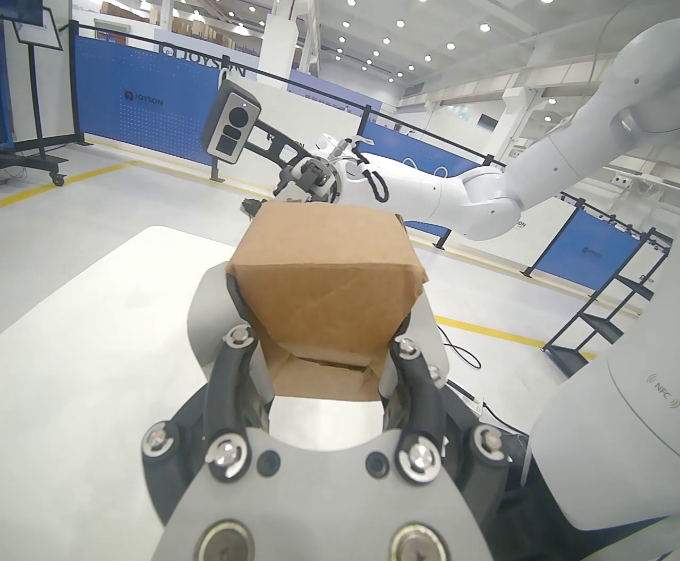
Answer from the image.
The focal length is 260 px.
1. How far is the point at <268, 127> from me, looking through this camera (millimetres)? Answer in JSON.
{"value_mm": 276}
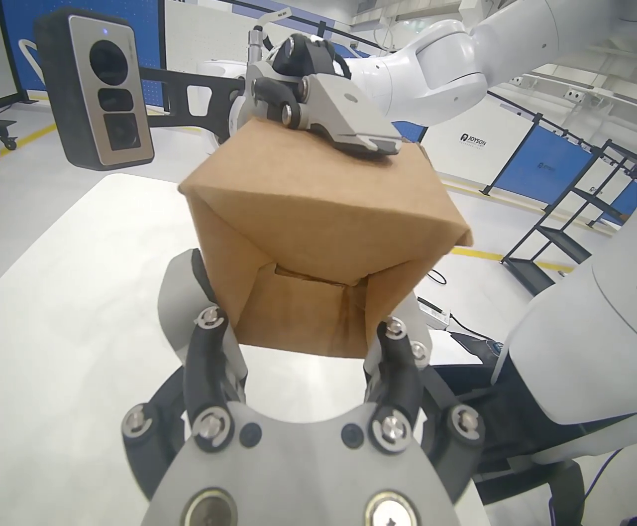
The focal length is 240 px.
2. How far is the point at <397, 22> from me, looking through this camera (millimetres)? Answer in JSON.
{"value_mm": 3686}
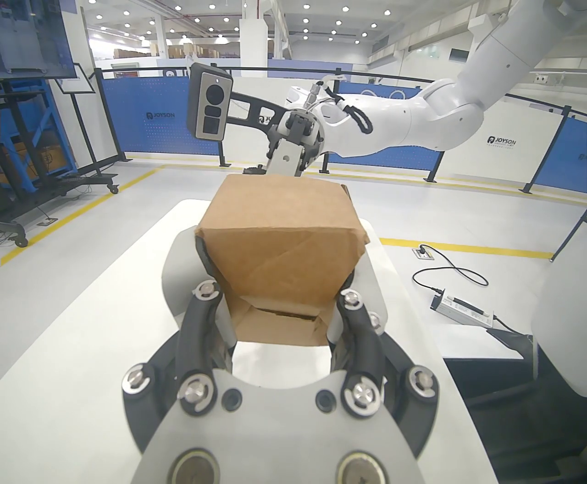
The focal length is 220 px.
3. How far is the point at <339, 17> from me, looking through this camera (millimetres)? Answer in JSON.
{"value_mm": 4784}
